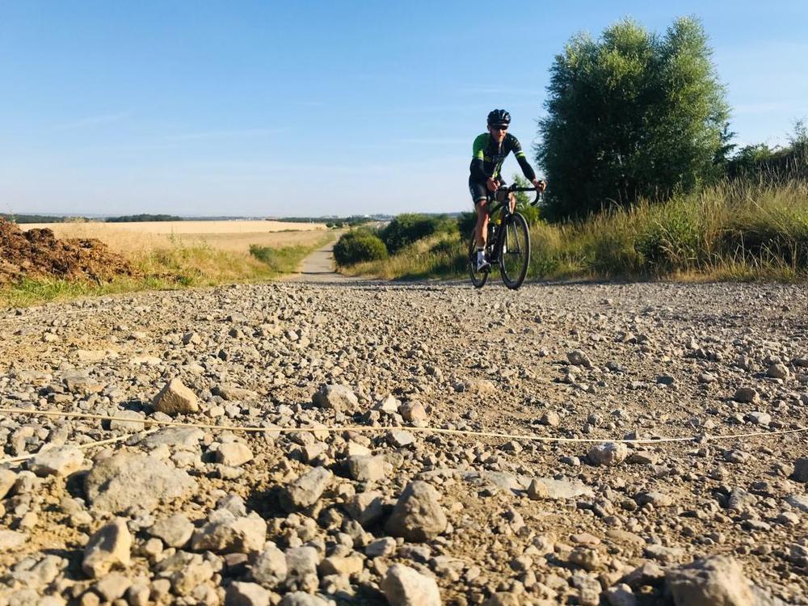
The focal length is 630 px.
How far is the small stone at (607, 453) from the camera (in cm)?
277.0
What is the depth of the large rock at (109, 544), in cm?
165.8
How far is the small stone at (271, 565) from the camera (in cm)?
168.2
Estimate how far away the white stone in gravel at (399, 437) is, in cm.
279.3
